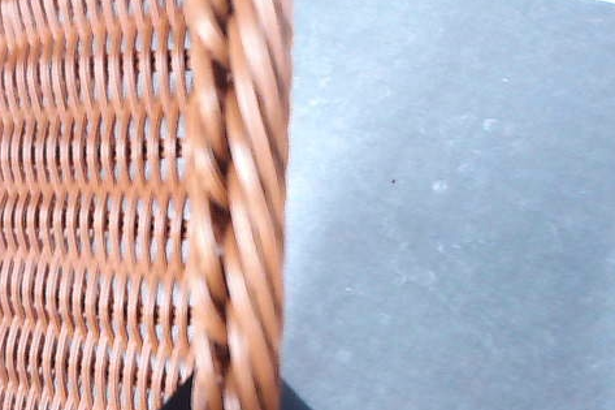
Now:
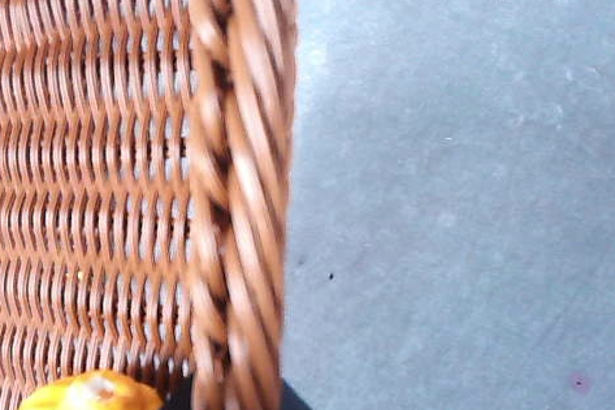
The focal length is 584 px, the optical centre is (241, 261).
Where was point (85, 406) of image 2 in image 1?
out of view
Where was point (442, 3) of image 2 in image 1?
[348, 180]
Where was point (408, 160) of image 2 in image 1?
[315, 303]
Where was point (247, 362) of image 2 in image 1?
moved
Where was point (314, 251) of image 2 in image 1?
hidden
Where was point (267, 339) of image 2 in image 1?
moved
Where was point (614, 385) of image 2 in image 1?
out of view
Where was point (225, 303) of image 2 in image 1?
moved
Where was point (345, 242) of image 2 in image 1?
hidden
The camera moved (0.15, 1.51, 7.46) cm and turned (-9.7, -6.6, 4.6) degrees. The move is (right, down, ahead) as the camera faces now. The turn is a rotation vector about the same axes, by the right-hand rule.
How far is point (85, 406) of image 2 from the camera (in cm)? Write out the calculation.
In image 1: out of view, so can't triangulate
Depth by eye ~ 14.9 cm
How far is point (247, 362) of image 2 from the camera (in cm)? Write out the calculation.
In image 1: it moved, so can't triangulate
Depth by eye ~ 9.0 cm
